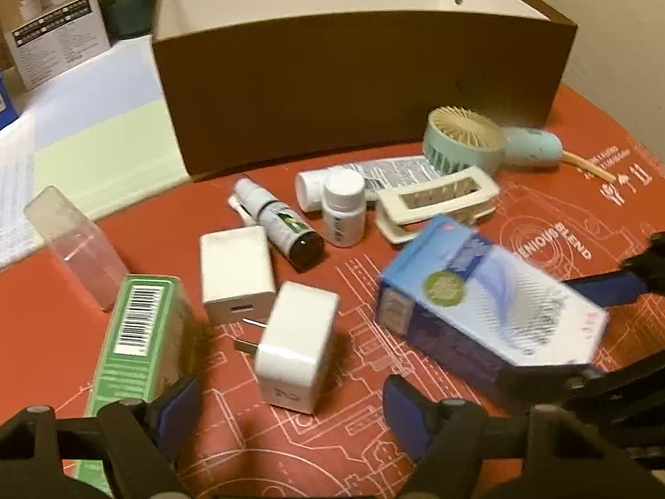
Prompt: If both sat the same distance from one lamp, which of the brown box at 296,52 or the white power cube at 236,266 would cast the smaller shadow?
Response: the white power cube

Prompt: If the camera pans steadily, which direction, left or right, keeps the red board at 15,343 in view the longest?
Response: left

